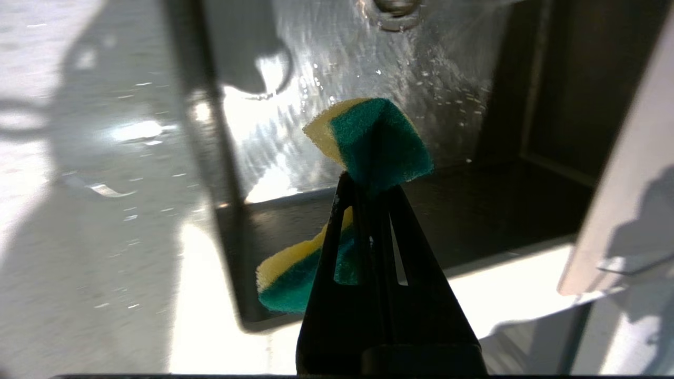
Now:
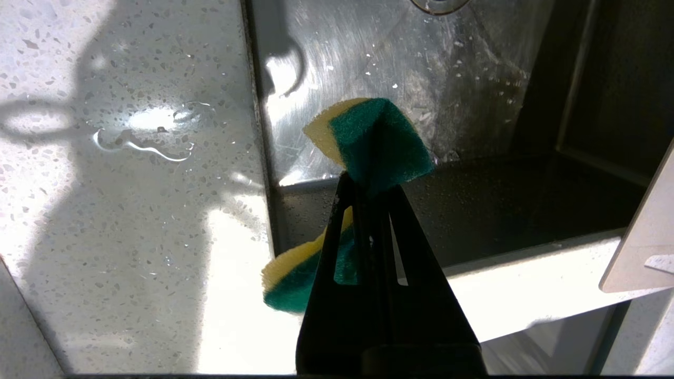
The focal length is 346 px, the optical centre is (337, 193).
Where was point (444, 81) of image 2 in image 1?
[406, 94]
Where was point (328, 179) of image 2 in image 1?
[296, 194]
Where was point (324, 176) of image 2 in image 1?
[292, 191]
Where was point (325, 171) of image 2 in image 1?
[293, 187]
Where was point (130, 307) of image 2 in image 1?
[84, 338]
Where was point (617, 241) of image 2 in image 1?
[569, 246]
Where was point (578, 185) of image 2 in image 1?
[538, 191]
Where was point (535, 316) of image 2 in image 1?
[500, 319]
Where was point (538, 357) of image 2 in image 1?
[517, 357]
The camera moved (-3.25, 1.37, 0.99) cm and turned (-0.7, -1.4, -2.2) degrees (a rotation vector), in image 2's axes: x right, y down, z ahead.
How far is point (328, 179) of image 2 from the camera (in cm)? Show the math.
Match in image 1: (296, 194)
Lens distortion: small
With the camera's turn undone = (296, 194) rotated by (0.7, 1.4, 2.2) degrees = (305, 188)
Parallax in x = 305 − 328 = -23 px
Pixels from centre = 305 − 337 = -32 px
Depth = (focal length × move right − pixels from centre × move ahead) ÷ parallax = (346 × (-3.25) − (-32) × 0.99) ÷ (-23) = (-1124.5 − (-31.68)) ÷ (-23) = -1092.82 ÷ (-23) = 47.5 cm
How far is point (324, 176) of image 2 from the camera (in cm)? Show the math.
Match in image 1: (292, 191)
Lens distortion: small
With the camera's turn undone = (292, 191) rotated by (0.7, 1.4, 2.2) degrees = (301, 185)
Parallax in x = 301 − 324 = -23 px
Pixels from centre = 301 − 337 = -36 px
Depth = (focal length × move right − pixels from centre × move ahead) ÷ parallax = (346 × (-3.25) − (-36) × 0.99) ÷ (-23) = (-1124.5 − (-35.64)) ÷ (-23) = -1088.86 ÷ (-23) = 47.3 cm
